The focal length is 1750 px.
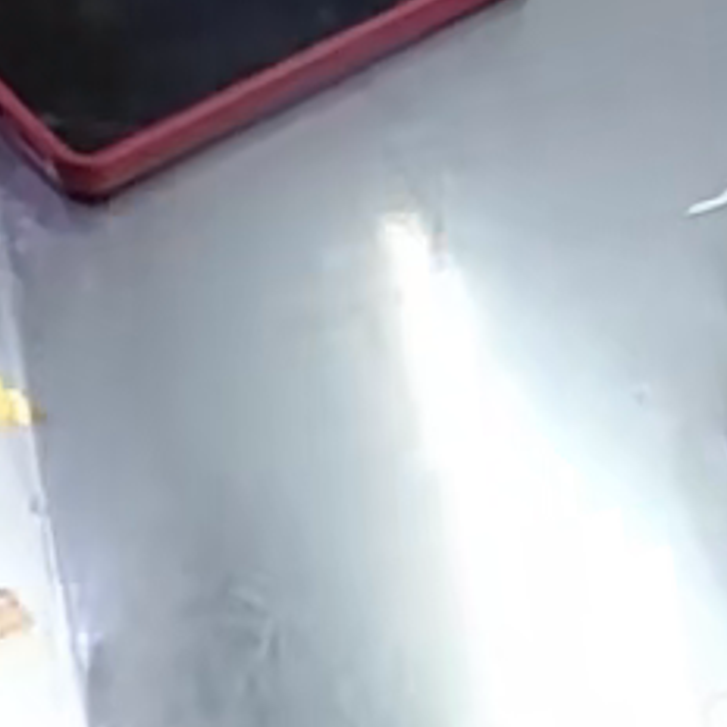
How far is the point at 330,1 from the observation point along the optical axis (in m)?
0.49

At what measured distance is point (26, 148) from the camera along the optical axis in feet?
1.50

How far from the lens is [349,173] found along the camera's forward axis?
18.62 inches

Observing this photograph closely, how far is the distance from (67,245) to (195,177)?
4.1 cm

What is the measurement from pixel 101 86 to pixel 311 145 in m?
0.06

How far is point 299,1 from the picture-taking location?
1.613 ft

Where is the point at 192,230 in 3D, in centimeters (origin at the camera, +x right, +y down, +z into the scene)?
(-4.5, -3.5, 45.9)

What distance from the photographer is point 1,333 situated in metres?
0.43

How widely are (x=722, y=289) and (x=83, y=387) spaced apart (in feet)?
0.55

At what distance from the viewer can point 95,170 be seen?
452 mm

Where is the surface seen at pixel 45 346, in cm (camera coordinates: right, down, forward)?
(-7.7, -0.5, 43.2)

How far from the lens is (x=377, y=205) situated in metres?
0.47

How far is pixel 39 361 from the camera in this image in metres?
0.43

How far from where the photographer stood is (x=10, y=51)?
0.47m

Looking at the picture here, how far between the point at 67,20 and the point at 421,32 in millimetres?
102

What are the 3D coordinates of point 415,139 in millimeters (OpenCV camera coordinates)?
(14, -62, 479)

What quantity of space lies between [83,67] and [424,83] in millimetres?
96

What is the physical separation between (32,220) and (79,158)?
2.1 cm
